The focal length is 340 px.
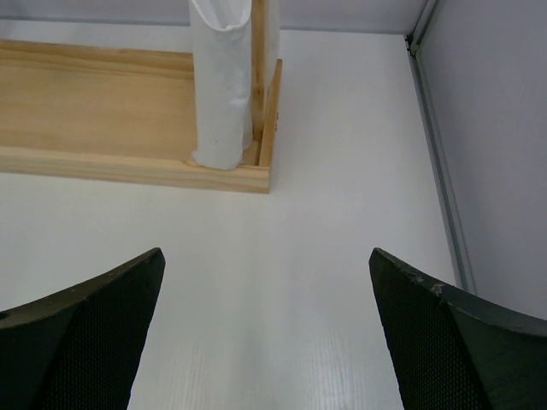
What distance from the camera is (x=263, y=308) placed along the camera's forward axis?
1.436 ft

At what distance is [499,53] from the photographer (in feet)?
1.513

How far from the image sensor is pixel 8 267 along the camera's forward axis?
453 mm

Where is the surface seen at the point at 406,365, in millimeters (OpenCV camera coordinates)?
(44, 52, 110)

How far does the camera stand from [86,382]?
0.283 ft

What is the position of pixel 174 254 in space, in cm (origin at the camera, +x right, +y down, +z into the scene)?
(-13.8, 6.6, 46.7)

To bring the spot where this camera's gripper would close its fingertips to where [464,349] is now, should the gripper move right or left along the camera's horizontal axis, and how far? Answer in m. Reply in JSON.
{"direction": "right", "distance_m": 0.048}

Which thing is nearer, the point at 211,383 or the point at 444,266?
the point at 211,383

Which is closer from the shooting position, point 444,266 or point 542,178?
point 542,178

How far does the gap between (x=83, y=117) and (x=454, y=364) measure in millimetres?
639

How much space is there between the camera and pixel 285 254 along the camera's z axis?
471 millimetres

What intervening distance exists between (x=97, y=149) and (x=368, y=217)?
44.2 cm

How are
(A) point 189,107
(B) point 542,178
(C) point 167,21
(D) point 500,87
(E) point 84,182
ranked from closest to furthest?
(B) point 542,178 → (D) point 500,87 → (E) point 84,182 → (A) point 189,107 → (C) point 167,21

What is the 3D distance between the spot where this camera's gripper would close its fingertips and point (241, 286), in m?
0.315

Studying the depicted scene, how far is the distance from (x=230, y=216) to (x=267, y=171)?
0.087m

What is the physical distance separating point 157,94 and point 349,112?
342mm

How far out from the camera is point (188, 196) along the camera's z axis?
50.8 cm

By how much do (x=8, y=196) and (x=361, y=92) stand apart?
1.999ft

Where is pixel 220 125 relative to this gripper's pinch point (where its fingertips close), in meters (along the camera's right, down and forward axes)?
(-0.052, -0.106, 0.201)

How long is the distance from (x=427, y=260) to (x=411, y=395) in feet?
1.331

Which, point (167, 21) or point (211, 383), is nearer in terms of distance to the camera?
point (211, 383)

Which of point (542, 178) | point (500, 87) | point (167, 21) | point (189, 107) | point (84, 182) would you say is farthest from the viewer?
point (167, 21)

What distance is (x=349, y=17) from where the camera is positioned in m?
0.691

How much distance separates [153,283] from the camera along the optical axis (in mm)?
136

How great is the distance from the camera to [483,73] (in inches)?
19.42

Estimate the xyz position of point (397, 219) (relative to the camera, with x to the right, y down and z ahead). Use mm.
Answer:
(186, 17, 500)

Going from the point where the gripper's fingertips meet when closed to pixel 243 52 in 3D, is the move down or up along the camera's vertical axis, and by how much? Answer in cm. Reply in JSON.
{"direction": "up", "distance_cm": 14.2}
